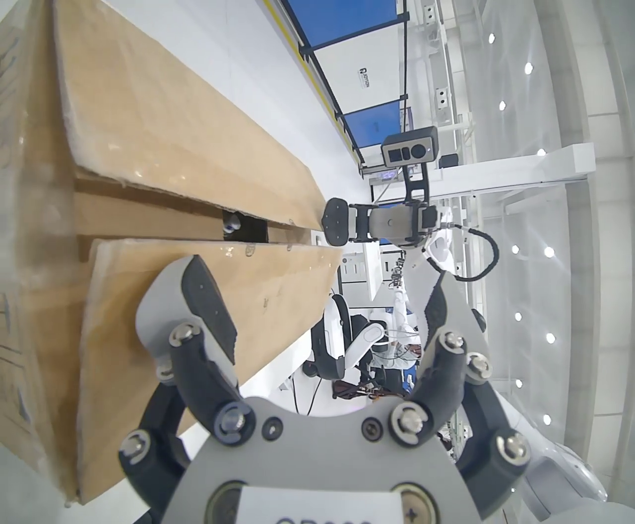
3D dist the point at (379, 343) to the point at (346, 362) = 0.33m
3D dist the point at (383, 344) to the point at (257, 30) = 2.68m
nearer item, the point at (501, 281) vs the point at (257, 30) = the point at (257, 30)
